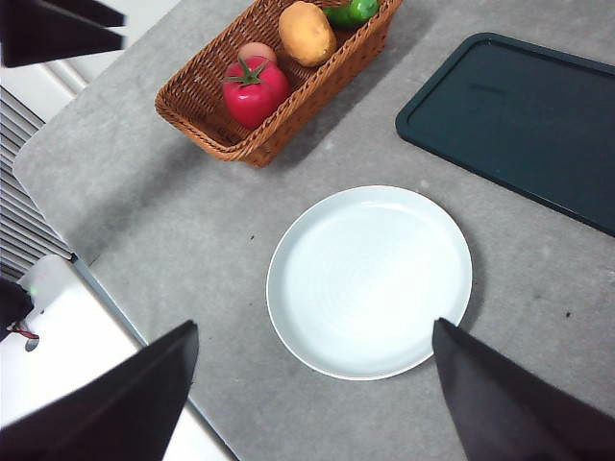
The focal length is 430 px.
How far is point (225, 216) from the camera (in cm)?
49.5
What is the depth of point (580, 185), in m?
0.37
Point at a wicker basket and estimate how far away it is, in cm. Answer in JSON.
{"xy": [188, 101], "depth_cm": 56.0}
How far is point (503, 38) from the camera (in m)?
0.48
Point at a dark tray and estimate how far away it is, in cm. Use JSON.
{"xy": [520, 112], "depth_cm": 42.8}
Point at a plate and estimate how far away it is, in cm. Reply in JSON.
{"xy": [372, 264], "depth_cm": 40.1}
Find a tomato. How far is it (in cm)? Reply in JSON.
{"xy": [255, 86], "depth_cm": 47.2}
